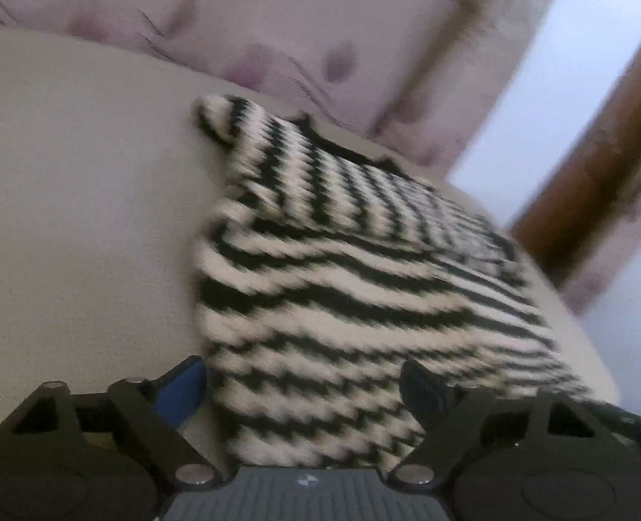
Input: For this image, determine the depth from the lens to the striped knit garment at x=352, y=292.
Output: 0.25 meters
